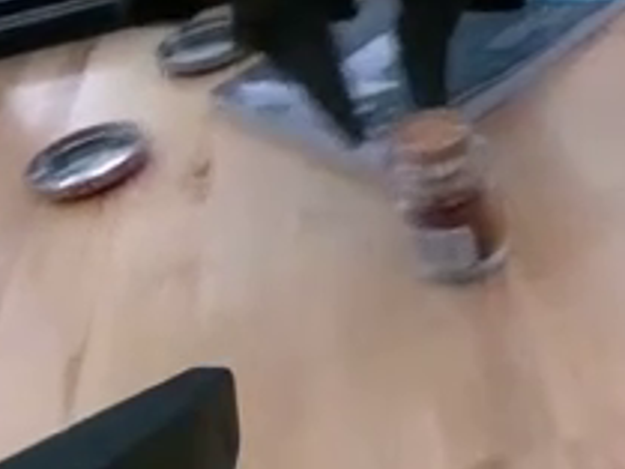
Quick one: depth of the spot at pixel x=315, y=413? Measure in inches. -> 13.4 inches.
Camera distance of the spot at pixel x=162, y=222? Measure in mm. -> 467 millimetres.
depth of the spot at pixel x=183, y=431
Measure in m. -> 0.094 metres.
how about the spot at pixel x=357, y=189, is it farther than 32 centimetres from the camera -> Yes.
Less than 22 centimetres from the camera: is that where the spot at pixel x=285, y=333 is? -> No.
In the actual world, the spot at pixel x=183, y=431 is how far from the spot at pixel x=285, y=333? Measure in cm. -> 28.5 centimetres.
